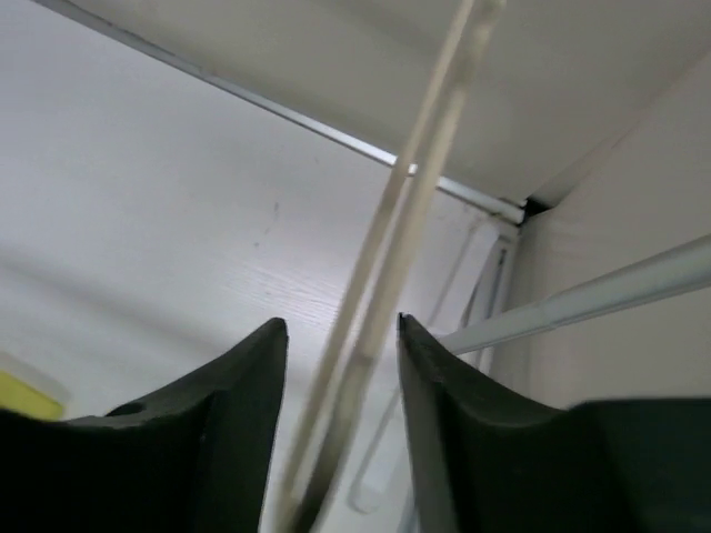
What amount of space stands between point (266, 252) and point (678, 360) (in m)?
0.40

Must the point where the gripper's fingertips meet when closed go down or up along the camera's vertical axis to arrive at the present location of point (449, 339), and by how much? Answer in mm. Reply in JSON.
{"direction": "down", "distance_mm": 53}

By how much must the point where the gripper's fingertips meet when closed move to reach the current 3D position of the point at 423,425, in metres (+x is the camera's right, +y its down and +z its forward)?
(0.020, 0.016, -0.050)

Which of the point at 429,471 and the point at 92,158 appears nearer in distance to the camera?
the point at 429,471

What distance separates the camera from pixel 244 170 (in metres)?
0.53

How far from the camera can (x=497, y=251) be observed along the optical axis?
577 mm

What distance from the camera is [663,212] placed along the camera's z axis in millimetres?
385

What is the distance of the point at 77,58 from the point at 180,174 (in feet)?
0.61

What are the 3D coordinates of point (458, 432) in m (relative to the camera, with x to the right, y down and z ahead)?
(0.015, 0.024, 0.065)

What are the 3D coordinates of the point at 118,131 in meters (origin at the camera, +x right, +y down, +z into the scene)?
(-0.276, -0.159, 0.502)

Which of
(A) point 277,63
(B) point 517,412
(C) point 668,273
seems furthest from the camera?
(A) point 277,63

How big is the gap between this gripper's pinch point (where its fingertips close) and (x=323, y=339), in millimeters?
359

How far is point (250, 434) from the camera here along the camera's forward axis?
102mm

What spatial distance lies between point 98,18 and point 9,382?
1.421ft

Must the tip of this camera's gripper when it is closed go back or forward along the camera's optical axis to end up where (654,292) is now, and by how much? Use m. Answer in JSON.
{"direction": "forward", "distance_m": 0.056}

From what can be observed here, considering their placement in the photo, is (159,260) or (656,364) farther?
(159,260)

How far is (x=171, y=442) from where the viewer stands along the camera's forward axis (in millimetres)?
60

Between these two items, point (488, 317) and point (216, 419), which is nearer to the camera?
point (216, 419)

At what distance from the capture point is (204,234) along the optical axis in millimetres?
497

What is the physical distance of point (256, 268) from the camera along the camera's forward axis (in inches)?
19.78

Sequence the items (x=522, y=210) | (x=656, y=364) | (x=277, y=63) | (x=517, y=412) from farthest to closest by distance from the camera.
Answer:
(x=522, y=210) > (x=277, y=63) > (x=656, y=364) > (x=517, y=412)

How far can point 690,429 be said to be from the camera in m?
0.03

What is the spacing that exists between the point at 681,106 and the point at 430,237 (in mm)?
286

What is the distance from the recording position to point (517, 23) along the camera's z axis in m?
0.38

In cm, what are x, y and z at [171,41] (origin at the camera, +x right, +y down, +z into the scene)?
(-22.9, -28.0, 53.4)

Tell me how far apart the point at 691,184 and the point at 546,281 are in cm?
21.3

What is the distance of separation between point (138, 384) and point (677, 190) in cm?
53.6
